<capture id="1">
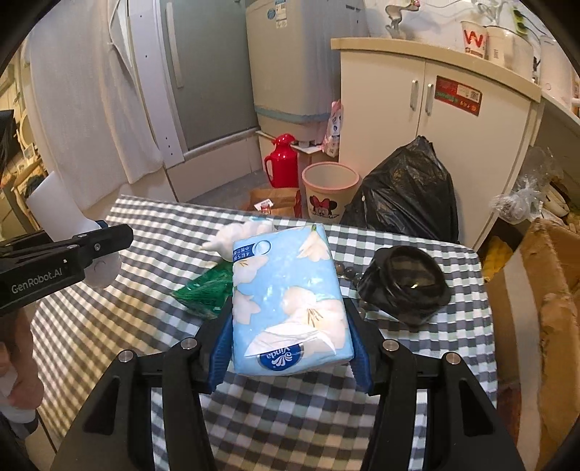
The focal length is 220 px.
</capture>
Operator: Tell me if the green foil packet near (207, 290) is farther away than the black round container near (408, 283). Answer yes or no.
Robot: yes
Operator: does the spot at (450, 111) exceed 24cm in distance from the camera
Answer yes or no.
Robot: yes
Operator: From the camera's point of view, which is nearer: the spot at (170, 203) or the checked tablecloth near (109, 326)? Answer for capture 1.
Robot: checked tablecloth near (109, 326)
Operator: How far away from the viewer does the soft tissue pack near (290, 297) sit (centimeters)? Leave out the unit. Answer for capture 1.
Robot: 9.6
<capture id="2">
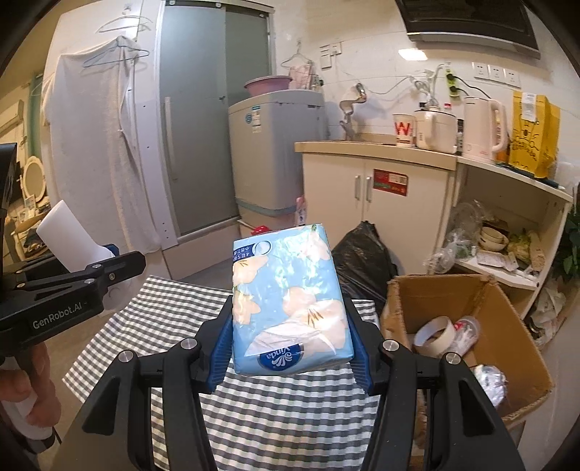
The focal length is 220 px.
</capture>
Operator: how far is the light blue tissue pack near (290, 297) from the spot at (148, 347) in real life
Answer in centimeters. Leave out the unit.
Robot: 40.3
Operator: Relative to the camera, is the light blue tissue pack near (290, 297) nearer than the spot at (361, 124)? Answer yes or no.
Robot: yes
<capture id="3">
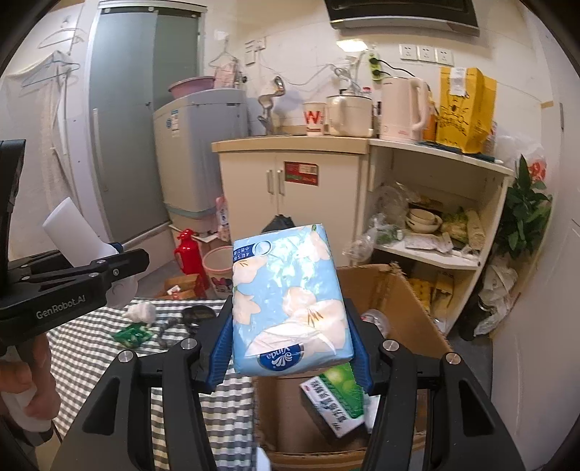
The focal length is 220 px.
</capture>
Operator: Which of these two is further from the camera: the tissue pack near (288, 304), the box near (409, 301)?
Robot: box
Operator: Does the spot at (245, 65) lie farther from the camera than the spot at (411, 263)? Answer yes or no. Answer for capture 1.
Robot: yes
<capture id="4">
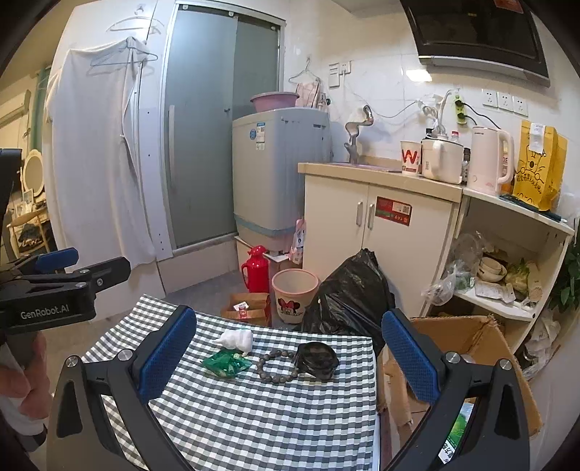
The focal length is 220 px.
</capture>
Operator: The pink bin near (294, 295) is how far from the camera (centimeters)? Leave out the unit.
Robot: 103.4
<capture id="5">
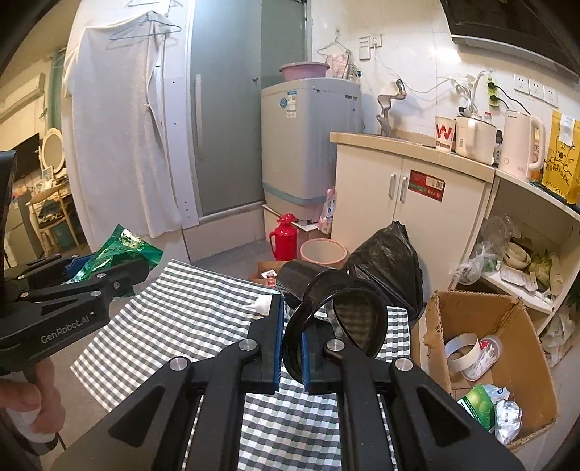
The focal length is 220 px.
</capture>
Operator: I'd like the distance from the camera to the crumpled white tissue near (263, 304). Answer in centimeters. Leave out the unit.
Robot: 38.5
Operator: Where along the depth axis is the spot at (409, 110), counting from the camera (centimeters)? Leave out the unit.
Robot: 94.2
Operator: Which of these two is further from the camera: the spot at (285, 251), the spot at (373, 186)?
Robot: spot at (285, 251)
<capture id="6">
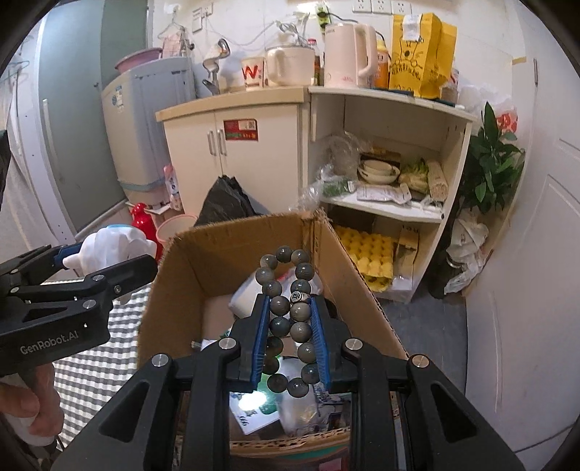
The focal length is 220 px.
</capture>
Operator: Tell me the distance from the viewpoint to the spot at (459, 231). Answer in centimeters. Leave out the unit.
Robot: 71.3
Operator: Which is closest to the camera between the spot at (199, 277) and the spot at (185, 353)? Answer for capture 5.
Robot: spot at (185, 353)
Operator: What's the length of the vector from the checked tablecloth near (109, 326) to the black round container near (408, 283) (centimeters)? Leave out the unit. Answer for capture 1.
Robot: 29.2
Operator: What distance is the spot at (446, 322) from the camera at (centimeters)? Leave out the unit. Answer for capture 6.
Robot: 77.5
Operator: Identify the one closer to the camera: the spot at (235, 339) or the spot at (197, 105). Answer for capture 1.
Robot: spot at (235, 339)
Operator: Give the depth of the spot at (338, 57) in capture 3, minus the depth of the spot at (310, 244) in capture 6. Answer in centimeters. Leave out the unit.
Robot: 46.4
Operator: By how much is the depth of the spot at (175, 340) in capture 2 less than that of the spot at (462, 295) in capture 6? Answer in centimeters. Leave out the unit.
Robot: 49.3
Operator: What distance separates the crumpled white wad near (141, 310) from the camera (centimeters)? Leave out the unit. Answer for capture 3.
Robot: 36.0
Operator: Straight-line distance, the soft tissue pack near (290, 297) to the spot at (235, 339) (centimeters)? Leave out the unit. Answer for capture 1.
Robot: 3.1
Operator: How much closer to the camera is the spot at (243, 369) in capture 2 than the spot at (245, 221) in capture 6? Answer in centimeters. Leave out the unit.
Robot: 22.7
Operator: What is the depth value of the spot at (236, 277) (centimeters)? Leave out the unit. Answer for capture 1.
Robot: 10.7
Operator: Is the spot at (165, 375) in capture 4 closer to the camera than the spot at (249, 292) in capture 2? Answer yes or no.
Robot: yes
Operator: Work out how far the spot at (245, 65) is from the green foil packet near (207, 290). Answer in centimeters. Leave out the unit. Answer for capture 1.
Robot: 126.9
